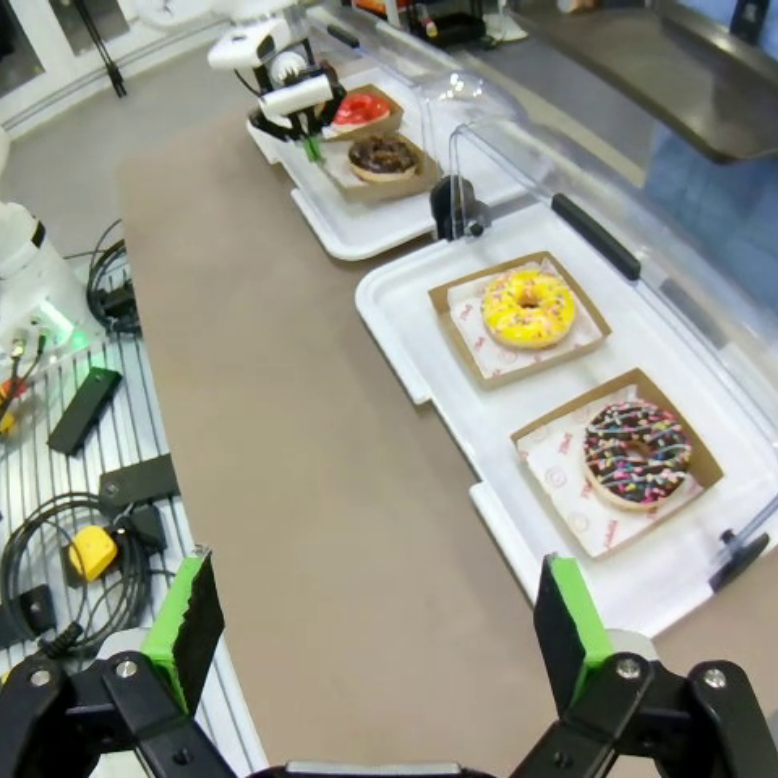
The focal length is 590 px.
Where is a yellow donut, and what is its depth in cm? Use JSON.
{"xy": [529, 303], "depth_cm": 55.7}
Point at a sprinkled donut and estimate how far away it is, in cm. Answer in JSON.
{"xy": [636, 444], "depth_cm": 43.6}
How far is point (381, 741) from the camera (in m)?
0.40
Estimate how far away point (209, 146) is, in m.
0.92
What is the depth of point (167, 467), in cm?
74.0
